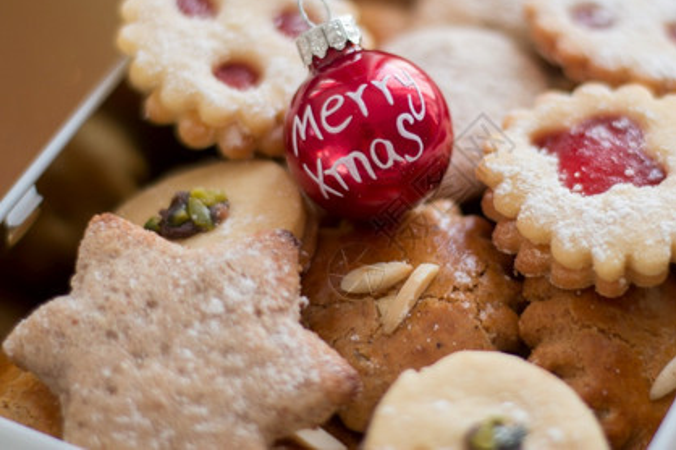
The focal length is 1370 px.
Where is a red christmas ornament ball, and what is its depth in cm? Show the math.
Location: (367, 135)
Opposite edges: (342, 49), (393, 219)
Span in the image = √((393 - 342)² + (219 - 49)²) = 177 px
Actual span ≈ 3.2 cm
Distance = focal length · actual span / span in the image = 1370 · 3.2 / 177 = 24.8 cm
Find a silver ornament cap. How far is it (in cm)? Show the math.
Location: (325, 31)
Opposite edges: (296, 38), (358, 26)
Span in the image = √((358 - 296)² + (38 - 26)²) = 63 px
Actual span ≈ 1.2 cm
Distance = focal length · actual span / span in the image = 1370 · 1.2 / 63 = 26.1 cm
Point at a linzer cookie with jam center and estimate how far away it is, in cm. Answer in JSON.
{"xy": [610, 188], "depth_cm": 25.9}
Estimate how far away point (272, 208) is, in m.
0.268
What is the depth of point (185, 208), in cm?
26.9
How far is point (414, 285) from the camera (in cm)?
25.8
